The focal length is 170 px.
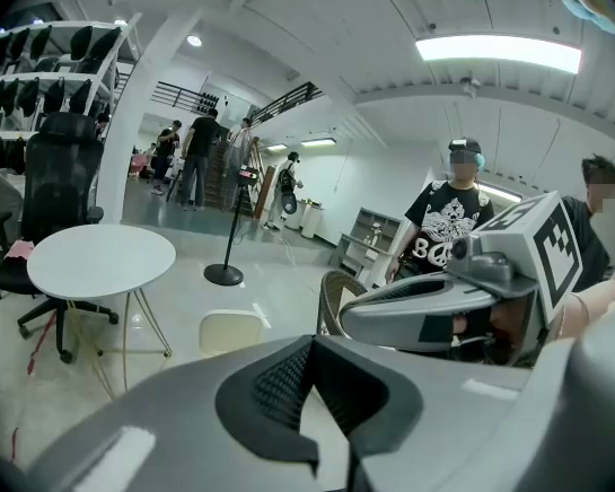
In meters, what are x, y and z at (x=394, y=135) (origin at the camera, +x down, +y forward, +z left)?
(-2.361, 3.038, -1.790)

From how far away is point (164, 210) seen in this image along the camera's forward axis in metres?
2.218

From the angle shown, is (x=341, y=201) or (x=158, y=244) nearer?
(x=158, y=244)

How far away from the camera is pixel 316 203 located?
450.5 centimetres

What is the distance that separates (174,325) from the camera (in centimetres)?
92.3

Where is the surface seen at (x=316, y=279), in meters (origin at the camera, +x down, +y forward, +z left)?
(0.527, 2.649, -0.140)

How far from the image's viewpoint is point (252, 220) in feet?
12.972

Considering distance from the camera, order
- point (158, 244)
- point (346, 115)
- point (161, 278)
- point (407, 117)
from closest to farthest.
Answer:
point (158, 244), point (161, 278), point (407, 117), point (346, 115)

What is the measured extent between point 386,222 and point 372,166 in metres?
1.456

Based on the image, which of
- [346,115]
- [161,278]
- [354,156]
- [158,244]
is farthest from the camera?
[354,156]

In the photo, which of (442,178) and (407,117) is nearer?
(407,117)

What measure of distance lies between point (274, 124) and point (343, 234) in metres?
4.308

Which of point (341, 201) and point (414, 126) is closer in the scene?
point (414, 126)

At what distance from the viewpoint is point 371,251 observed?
9.592 feet

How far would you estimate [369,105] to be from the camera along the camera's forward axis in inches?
87.90

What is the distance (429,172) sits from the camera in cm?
269.8

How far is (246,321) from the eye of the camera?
18.30 inches

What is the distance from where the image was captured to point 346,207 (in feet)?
12.980

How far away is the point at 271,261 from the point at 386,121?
331.6 cm

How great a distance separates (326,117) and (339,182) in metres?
1.623

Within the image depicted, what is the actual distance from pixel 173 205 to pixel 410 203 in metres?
4.374

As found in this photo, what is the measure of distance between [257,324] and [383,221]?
3.217 metres

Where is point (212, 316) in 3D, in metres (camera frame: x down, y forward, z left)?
(0.194, 0.426, 0.269)
